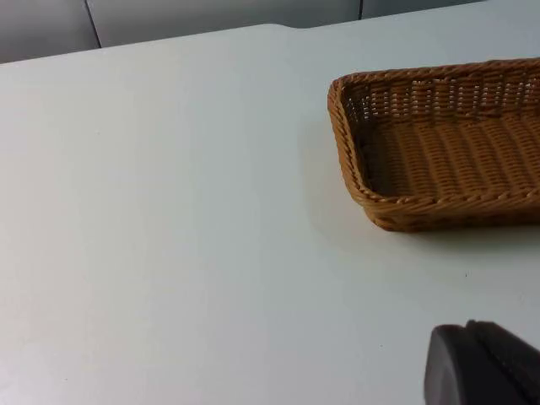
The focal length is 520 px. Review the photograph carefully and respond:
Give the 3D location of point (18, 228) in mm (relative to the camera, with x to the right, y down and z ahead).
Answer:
(-251, 16, 513)

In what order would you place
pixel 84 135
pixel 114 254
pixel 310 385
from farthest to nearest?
pixel 84 135
pixel 114 254
pixel 310 385

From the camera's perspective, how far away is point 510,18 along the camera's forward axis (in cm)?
75.8

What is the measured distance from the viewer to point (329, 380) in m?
0.404

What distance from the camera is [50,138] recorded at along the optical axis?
60.2 cm

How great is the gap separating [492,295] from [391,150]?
0.188 meters

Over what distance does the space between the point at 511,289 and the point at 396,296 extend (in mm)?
101

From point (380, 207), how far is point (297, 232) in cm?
9.2

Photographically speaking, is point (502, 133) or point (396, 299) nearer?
point (396, 299)

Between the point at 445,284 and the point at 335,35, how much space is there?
16.80 inches

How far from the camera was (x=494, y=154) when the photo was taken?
1.808ft

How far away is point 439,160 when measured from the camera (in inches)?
21.58

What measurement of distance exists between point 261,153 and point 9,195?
0.268m

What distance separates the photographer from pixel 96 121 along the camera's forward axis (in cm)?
62.0

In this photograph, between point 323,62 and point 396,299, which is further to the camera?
point 323,62

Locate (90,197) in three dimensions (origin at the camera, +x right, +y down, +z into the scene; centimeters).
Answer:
(-18.9, -1.5, 53.9)

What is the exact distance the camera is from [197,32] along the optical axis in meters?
0.783

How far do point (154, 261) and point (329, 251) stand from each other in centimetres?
16.3

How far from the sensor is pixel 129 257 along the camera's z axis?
48.5 cm

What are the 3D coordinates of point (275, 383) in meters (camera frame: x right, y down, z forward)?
(0.002, 0.133, 0.403)

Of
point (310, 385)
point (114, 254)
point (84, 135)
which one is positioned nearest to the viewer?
point (310, 385)

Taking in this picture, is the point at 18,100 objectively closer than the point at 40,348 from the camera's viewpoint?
No

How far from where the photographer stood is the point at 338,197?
0.530 m
